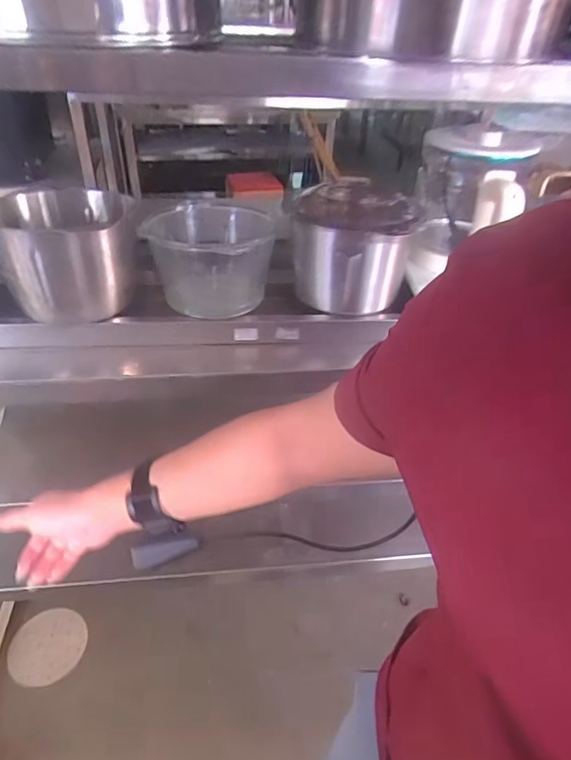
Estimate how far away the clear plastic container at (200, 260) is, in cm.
72.1
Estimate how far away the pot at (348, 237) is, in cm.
68.8
